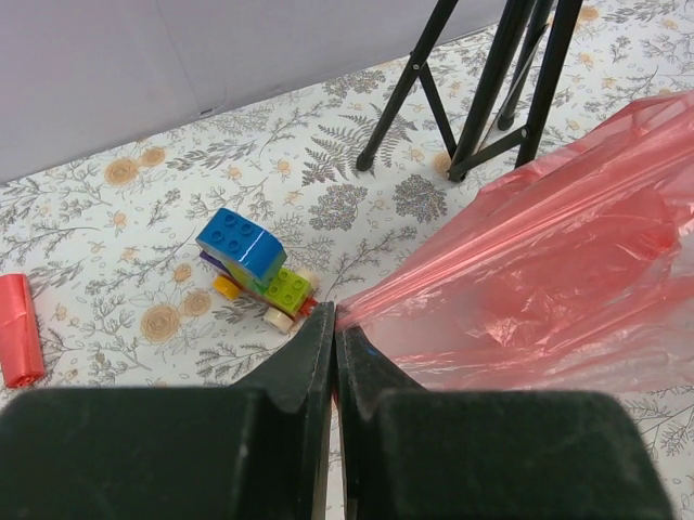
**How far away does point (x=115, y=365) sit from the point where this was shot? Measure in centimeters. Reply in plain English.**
Seen from the camera, point (x=115, y=365) lies at a depth of 41.1 centimetres.

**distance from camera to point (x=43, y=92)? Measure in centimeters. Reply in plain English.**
The range from the camera to point (x=43, y=92) is 43.8 centimetres.

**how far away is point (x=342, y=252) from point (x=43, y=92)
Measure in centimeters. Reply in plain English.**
Between point (x=43, y=92) and point (x=342, y=252), the distance is 35.3 centimetres.

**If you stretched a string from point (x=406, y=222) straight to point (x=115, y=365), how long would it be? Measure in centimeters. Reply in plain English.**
The segment joining point (x=406, y=222) and point (x=115, y=365) has a length of 32.8 centimetres.

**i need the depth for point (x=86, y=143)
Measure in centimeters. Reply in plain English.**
The range from the camera to point (x=86, y=143) is 50.7 centimetres.

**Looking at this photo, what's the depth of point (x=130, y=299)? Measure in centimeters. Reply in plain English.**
The estimated depth of point (x=130, y=299) from the camera is 43.8 centimetres.

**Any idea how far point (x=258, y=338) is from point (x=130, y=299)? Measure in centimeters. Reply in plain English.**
Point (x=258, y=338) and point (x=130, y=299) are 14.4 centimetres apart.

